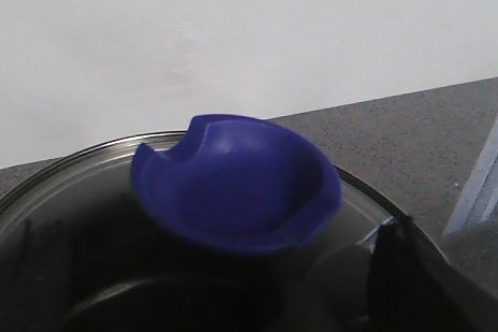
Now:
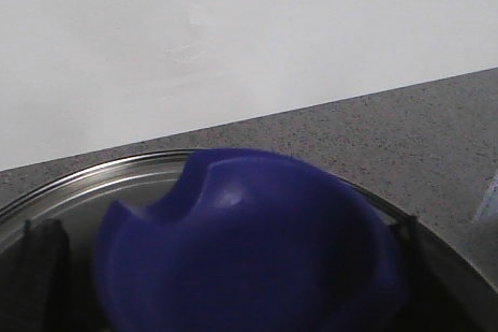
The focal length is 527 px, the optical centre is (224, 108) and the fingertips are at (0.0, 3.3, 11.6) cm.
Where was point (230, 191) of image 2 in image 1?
[223, 143]
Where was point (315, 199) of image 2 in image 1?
[283, 148]
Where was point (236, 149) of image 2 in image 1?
[227, 115]
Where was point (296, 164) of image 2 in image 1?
[270, 126]
